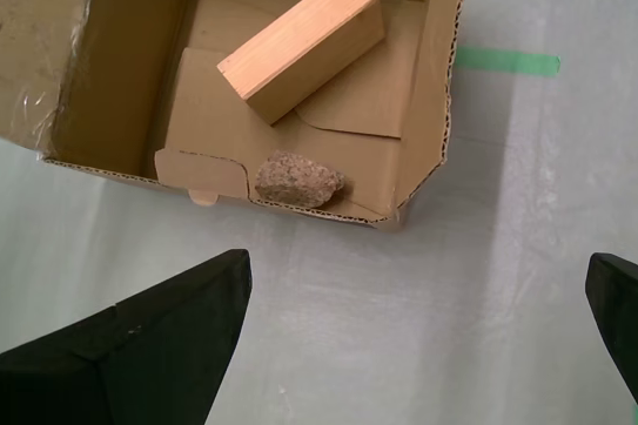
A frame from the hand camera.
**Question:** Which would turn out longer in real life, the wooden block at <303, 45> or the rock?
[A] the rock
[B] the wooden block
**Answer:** [B]

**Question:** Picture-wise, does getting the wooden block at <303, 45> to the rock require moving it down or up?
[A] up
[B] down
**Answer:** [B]

